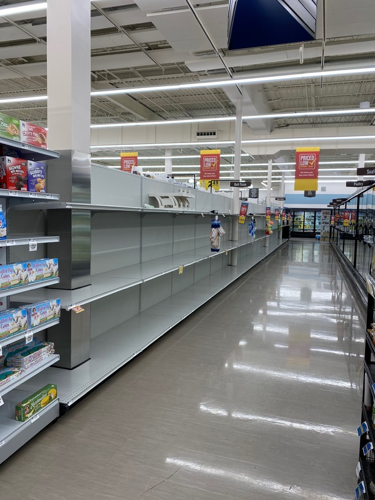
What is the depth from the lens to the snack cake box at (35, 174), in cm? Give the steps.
Opposite edges: (36, 162), (36, 192)
Physical span parallel to the image plane ≈ 21.2 cm
Apparent span = 192 − 162 = 30 px
Focal length ≈ 360 px
Distance = focal length × physical span ÷ apparent span = 360 × 21.2 ÷ 30 = 254.4 cm
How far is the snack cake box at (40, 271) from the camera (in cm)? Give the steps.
Opposite edges: (26, 272), (58, 267)
Physical span parallel to the image plane ≈ 23.0 cm
Apparent span = √((58 − 26)² + (272 − 267)²) = 32 px
Distance = focal length × physical span ÷ apparent span = 360 × 23.0 ÷ 32 = 258.8 cm
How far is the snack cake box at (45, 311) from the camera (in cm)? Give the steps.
Opposite edges: (28, 317), (60, 308)
Physical span parallel to the image plane ≈ 24.0 cm
Apparent span = √((60 − 28)² + (317 − 308)²) = 33 px
Distance = focal length × physical span ÷ apparent span = 360 × 24.0 ÷ 33 = 261.8 cm
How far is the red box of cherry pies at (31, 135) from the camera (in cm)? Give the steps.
Opposite edges: (20, 121), (46, 149)
Physical span parallel to the image plane ≈ 27.2 cm
Apparent span = √((46 − 20)² + (149 − 121)²) = 38 px
Distance = focal length × physical span ÷ apparent span = 360 × 27.2 ÷ 38 = 257.7 cm
